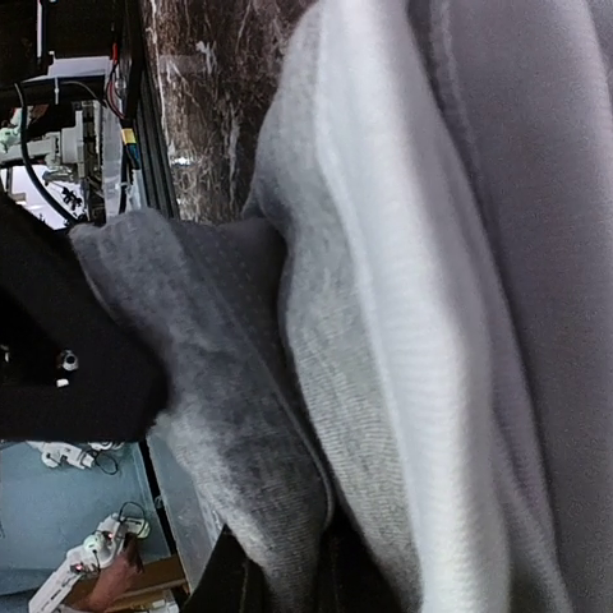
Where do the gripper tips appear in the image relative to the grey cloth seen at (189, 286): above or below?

below

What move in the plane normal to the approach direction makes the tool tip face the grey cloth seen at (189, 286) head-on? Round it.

1 inch to the left, then 2 inches up

